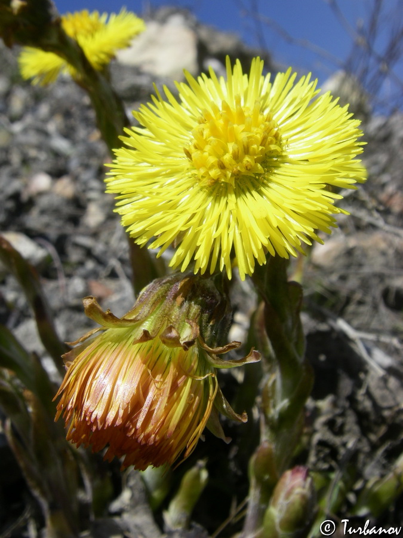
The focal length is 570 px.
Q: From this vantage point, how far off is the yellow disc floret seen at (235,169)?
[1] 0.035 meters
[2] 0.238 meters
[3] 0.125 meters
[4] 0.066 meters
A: [4] 0.066 meters
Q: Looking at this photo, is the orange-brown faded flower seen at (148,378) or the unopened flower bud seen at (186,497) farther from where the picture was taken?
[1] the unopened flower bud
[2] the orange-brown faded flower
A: [1] the unopened flower bud
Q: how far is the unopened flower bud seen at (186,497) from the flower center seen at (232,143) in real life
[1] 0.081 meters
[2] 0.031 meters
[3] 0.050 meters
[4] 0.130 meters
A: [3] 0.050 meters
